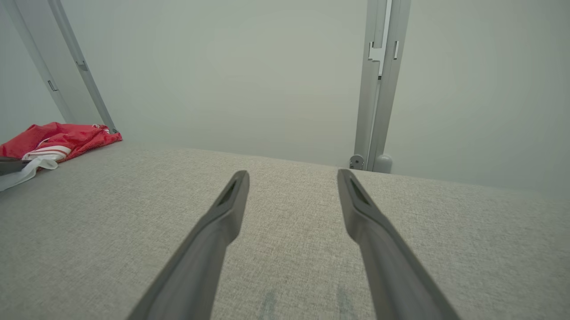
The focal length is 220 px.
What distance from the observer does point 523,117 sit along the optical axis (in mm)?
413

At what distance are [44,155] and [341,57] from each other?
0.58 m

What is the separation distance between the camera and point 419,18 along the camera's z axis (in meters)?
0.41

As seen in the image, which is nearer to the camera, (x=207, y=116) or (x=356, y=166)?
(x=356, y=166)

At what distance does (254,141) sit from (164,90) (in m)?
0.35

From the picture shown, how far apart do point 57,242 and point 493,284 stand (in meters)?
0.38

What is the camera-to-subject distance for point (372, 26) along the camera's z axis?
1.437 ft

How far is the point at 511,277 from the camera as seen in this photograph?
0.15 meters

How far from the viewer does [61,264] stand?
183 millimetres

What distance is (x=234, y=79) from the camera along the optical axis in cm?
60.6

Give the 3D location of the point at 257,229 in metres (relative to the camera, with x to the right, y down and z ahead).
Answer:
(-0.025, 0.066, 0.206)

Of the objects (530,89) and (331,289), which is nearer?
(331,289)

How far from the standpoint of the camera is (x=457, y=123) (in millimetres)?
467

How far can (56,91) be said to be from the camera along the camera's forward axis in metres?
0.73

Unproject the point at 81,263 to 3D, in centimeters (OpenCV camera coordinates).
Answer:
(-17.6, 9.1, 18.3)

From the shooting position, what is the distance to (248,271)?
169 mm

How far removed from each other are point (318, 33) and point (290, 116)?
0.689ft

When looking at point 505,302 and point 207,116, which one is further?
point 207,116

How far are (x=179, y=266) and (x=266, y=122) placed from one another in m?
0.59

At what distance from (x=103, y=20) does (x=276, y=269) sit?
0.92 metres

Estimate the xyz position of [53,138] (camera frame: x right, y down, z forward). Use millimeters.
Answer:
(-417, -37, 378)

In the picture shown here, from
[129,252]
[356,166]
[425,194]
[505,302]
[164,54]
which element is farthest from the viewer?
[164,54]

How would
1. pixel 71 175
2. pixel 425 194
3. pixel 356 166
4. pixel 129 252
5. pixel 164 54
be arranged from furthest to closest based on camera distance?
pixel 164 54
pixel 356 166
pixel 71 175
pixel 425 194
pixel 129 252
